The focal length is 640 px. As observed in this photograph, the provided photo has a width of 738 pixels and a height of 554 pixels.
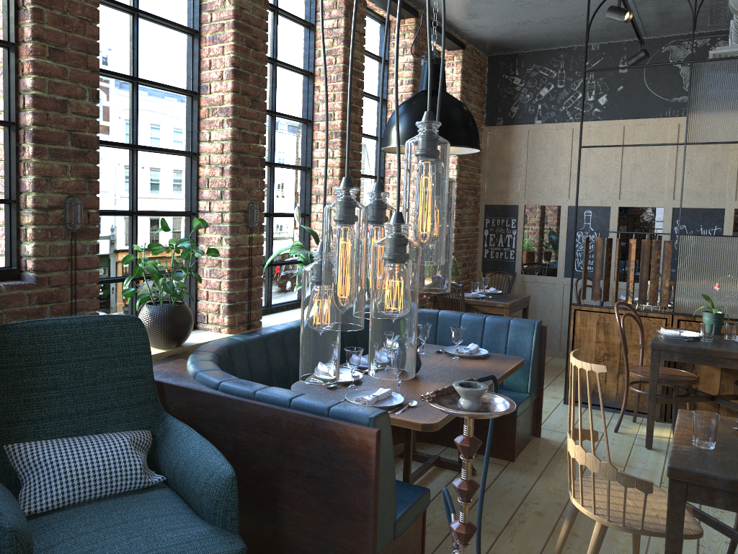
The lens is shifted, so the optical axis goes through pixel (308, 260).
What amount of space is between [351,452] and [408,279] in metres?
1.38

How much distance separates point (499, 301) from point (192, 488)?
4392 millimetres

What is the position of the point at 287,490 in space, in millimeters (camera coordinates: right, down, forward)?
(-79, 862, 2387)

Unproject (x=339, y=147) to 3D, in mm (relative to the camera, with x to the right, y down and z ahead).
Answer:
(215, -809, 4545)

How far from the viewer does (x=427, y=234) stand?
3.59 feet

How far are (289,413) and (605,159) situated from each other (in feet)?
18.0

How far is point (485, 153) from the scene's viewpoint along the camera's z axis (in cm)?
721

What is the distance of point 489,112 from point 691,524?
5595mm

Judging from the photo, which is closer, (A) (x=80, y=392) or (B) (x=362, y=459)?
(B) (x=362, y=459)

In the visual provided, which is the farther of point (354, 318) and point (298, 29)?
point (298, 29)

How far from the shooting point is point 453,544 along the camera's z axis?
129cm

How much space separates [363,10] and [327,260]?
403cm

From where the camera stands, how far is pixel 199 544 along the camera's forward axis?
195cm

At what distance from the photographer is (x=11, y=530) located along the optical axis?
67.3 inches

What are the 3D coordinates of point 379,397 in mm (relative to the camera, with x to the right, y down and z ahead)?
(327, 631, 2925)

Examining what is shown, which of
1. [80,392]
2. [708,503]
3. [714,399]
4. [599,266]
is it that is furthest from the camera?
[599,266]

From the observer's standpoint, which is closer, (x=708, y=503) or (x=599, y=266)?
(x=708, y=503)

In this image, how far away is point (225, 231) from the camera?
11.7 ft

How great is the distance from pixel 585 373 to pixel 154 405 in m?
3.82

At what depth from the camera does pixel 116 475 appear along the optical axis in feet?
7.40

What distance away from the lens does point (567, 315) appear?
22.4 ft

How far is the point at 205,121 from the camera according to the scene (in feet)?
11.9

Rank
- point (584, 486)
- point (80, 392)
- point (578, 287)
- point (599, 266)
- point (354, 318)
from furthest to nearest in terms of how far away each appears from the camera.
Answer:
point (578, 287)
point (599, 266)
point (584, 486)
point (80, 392)
point (354, 318)
